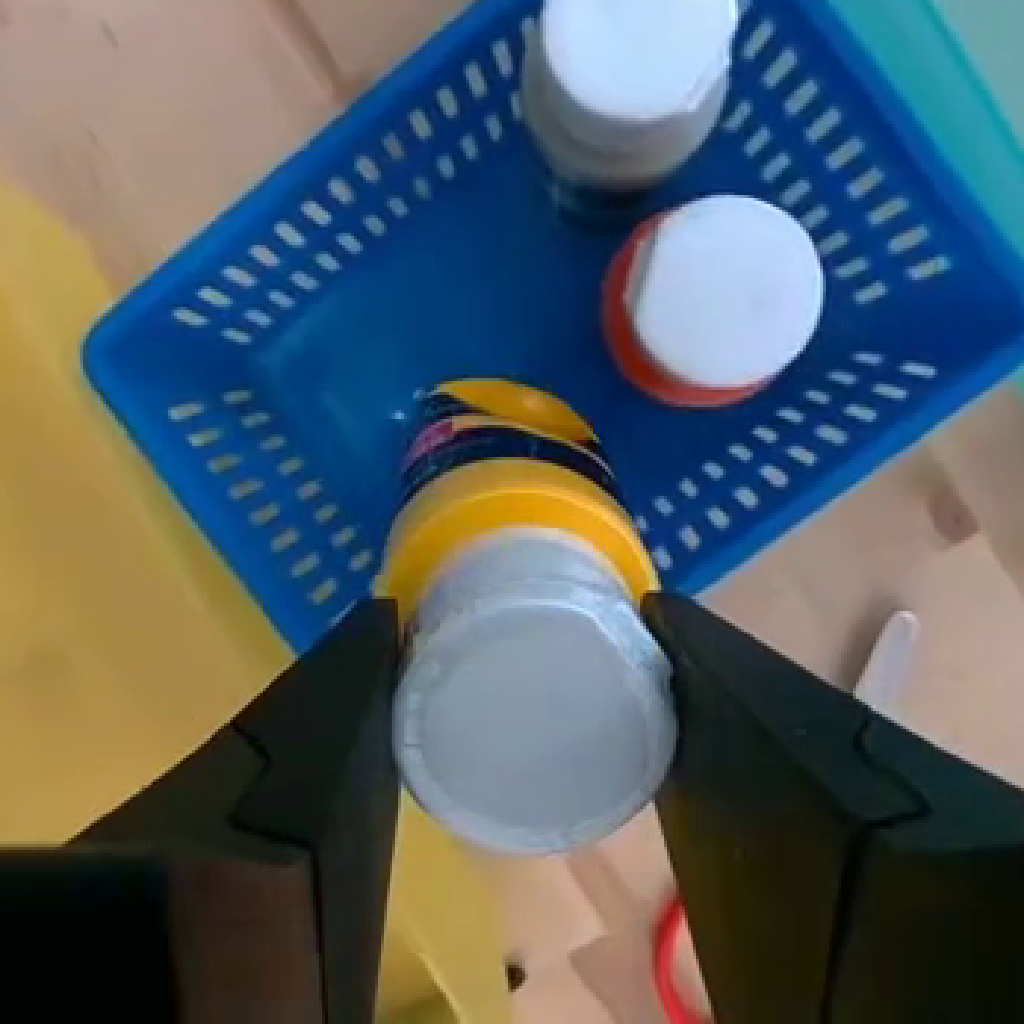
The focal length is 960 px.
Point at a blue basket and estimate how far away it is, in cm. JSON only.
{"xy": [396, 272], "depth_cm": 23.7}
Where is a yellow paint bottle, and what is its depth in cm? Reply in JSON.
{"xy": [532, 712], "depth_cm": 8.9}
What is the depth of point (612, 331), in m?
0.16
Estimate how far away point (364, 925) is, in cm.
8.0
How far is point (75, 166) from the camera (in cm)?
24.7
